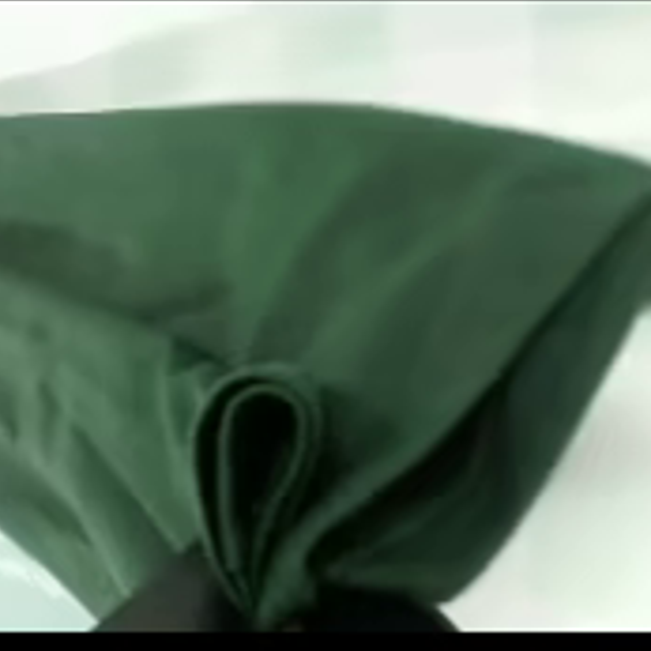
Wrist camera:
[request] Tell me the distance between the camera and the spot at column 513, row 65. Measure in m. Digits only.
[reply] 0.234
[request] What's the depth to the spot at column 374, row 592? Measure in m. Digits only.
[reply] 0.142
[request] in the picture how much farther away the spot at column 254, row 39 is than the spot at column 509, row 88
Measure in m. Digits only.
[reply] 0.044
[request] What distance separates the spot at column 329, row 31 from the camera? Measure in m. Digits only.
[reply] 0.264
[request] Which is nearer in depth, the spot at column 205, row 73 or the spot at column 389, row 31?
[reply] spot at column 389, row 31
